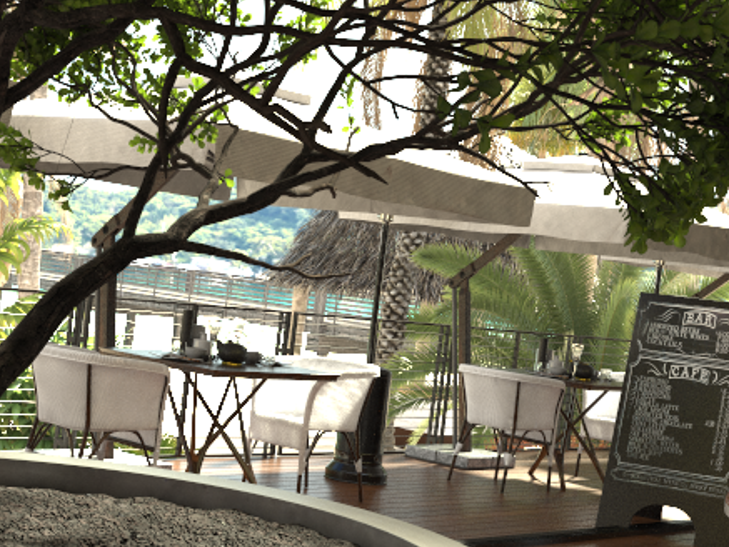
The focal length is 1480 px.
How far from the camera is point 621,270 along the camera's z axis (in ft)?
56.9

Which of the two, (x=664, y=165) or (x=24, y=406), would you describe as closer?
(x=664, y=165)

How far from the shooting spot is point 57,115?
6.98m

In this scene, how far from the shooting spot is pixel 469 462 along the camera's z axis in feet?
34.6

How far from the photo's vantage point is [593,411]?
11042mm

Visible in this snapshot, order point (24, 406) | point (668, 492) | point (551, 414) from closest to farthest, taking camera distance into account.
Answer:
point (668, 492), point (551, 414), point (24, 406)

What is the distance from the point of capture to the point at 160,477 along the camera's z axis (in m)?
3.03

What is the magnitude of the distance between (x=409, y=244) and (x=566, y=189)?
318 inches

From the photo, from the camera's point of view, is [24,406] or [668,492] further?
[24,406]

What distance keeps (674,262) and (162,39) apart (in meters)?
9.40

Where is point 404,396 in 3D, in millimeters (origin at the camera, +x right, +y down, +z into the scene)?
(461, 1420, 17138)

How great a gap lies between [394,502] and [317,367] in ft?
2.99

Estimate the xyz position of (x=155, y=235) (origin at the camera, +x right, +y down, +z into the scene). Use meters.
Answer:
(-0.36, -0.07, 2.56)

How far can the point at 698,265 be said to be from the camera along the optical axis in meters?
12.2

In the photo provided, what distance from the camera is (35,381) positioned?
719 centimetres

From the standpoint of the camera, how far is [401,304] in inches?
694

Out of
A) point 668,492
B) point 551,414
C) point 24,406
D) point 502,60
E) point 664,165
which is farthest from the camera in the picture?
point 24,406

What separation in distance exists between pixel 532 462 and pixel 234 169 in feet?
19.1

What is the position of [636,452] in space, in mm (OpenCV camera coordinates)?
(1583, 1045, 8654)

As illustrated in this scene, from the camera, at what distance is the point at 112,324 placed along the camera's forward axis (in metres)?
8.46

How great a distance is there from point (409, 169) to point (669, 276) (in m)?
11.0

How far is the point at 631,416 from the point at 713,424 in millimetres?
477
